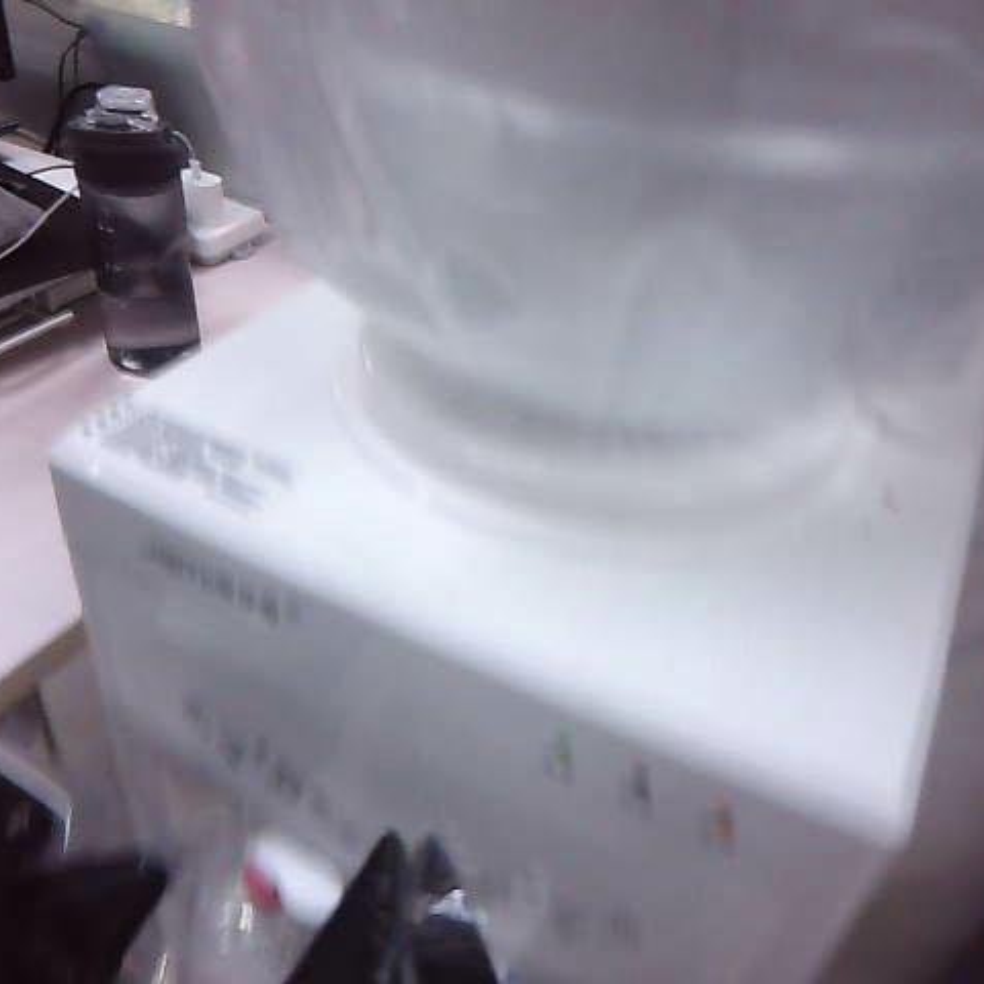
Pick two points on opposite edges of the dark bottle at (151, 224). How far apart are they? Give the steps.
True size: about 6.6 cm
Endpoints: (91, 236), (185, 218)
Size in pixels = sqrt((185 - 91)^2 + (236 - 218)^2) = 96 px
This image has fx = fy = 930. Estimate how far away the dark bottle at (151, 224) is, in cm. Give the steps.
Distance from the camera = focal length * true size / size in pixels = 930 * 6.6 / 96 = 63.9 cm
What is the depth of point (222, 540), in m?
0.301
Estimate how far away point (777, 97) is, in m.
0.195
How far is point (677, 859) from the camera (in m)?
0.275
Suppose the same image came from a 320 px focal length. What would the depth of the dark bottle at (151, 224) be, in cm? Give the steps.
Distance from the camera = focal length * true size / size in pixels = 320 * 6.6 / 96 = 22.0 cm
